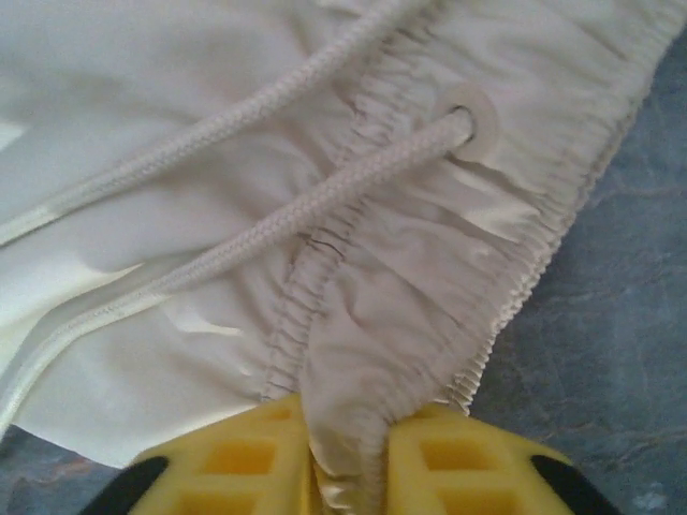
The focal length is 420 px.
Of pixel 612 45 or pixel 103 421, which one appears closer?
pixel 612 45

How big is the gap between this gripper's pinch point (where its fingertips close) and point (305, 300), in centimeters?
2.7

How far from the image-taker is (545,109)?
85mm

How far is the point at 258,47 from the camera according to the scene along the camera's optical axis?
110 millimetres

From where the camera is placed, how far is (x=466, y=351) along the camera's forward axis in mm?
82

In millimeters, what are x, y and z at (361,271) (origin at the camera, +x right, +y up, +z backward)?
(3, -4, -94)

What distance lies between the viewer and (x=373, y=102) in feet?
0.328

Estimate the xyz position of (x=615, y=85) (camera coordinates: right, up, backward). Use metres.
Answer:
(0.054, 0.034, -0.084)

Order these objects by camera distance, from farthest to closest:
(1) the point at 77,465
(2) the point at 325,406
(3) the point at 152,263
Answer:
(1) the point at 77,465 > (3) the point at 152,263 > (2) the point at 325,406

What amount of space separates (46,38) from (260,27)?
7.4cm

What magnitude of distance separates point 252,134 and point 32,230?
0.079 metres

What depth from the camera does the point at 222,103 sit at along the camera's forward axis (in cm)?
11.4

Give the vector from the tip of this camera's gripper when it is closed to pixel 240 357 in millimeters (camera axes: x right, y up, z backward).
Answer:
(-29, 7, -20)

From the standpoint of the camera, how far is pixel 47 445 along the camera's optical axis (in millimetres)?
148

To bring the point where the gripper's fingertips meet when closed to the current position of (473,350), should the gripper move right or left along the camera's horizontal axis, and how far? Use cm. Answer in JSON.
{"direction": "right", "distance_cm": 2.4}

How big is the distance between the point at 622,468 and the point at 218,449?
84 mm

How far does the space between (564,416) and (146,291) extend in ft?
0.372

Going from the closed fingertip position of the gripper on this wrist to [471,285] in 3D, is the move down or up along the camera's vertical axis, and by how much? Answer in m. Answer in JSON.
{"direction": "up", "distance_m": 0.029}

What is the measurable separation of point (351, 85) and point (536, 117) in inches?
1.70

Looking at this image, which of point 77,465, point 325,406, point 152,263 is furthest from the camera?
point 77,465

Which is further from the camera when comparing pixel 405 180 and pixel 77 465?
pixel 77 465

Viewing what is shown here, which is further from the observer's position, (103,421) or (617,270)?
(103,421)

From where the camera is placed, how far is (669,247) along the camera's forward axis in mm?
85

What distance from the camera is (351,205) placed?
9.9 cm

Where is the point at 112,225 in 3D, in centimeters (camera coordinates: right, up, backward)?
(-6.8, 0.8, -12.0)

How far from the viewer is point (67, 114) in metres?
0.132

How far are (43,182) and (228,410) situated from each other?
0.304 ft
